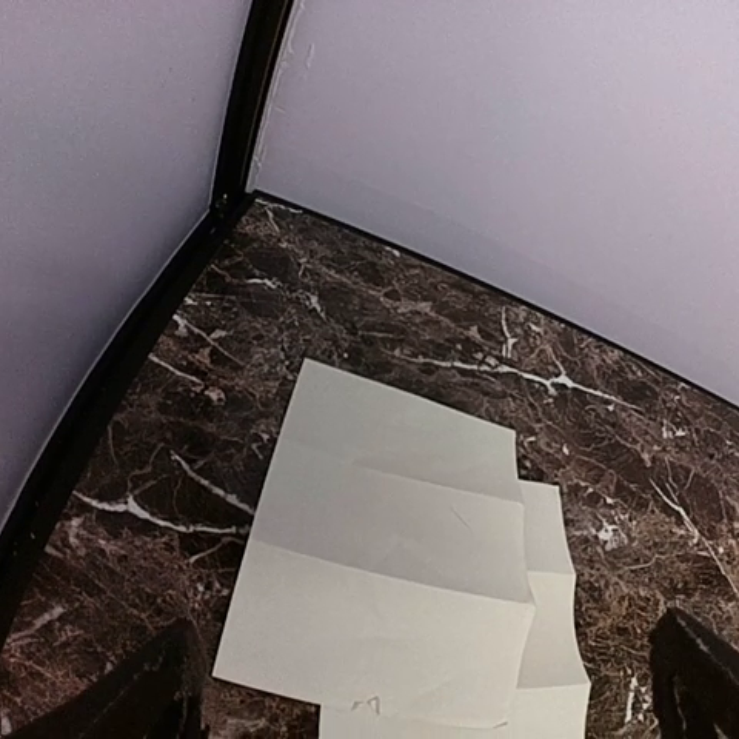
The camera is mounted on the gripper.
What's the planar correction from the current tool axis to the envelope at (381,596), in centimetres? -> left by 2.7, down by 17.4
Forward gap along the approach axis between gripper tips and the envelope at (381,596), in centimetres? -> 17.0
